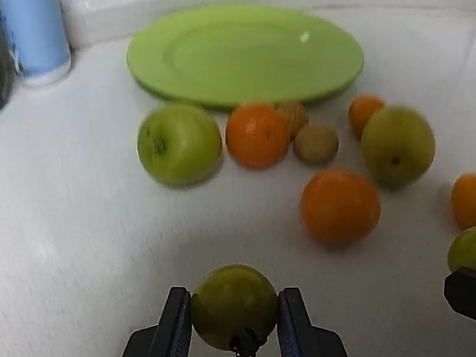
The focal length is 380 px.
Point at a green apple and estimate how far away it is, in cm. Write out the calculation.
Pixel: (180, 143)
Opposite edges: (137, 145), (222, 145)
Size in pixels = 222 - 137 = 85 px
Real size ≈ 5.0 cm
Distance from the camera = focal length * real size / size in pixels = 380 * 5.0 / 85 = 22.4 cm
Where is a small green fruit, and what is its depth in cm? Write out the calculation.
Pixel: (233, 305)
Opposite edges: (211, 346), (257, 271)
Size in pixels = sqrt((257 - 211)^2 + (346 - 271)^2) = 88 px
Real size ≈ 2.7 cm
Distance from the camera = focal length * real size / size in pixels = 380 * 2.7 / 88 = 11.7 cm
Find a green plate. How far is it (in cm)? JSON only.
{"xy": [245, 61], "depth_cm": 33.5}
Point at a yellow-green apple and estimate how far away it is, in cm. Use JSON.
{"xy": [397, 147], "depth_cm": 20.7}
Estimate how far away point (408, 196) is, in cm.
22.7
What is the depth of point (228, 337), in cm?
10.6
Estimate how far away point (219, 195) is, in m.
0.228
